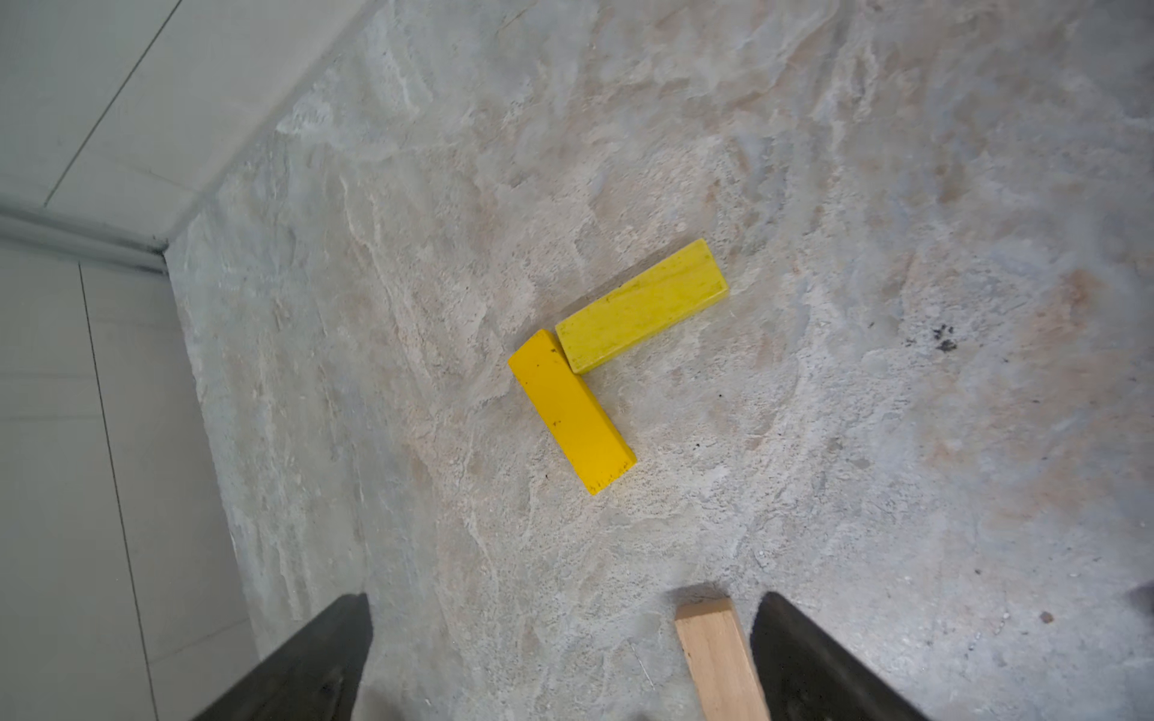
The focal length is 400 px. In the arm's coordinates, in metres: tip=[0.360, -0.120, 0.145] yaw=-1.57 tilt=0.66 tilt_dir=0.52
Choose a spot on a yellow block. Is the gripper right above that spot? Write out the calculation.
Yellow block: at (598, 454)
Spot straight below the gripper: (647, 500)
Offset right in the picture ≈ -0.023 m
Offset up in the picture ≈ 0.023 m
Picture right, in the arm's axes = (cos(yaw), sin(yaw)) = (cos(-1.57), sin(-1.57)) = (0.001, -1.000)
Picture up, in the arm's axes = (-sin(yaw), cos(yaw)) = (1.000, 0.001)
Move = offset right * picture right + offset up * picture up = -0.023 * (0.001, -1.000) + 0.023 * (1.000, 0.001) = (0.023, 0.023) m
Target = tip + move = (0.360, -0.120) + (0.023, 0.023) = (0.383, -0.097) m
Distance to move = sqrt(0.023^2 + 0.023^2) = 0.033 m
Lined up (within 0.02 m)? 0.033 >= 0.02, so no
